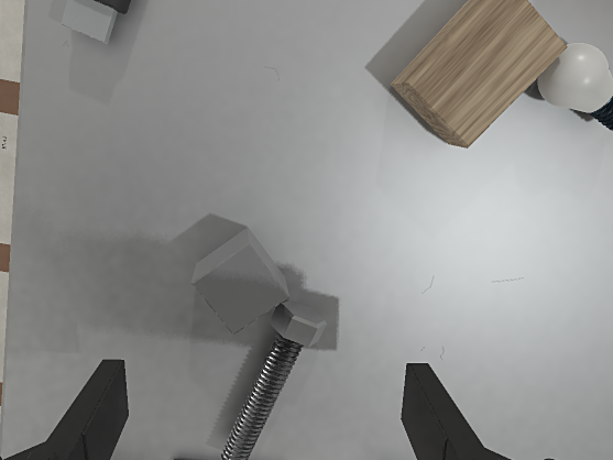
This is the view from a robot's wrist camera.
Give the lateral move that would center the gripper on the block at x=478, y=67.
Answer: 7.0 cm to the right.
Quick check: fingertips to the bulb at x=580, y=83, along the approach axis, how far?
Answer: 2.8 cm.
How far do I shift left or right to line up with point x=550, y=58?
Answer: 9.4 cm to the right.
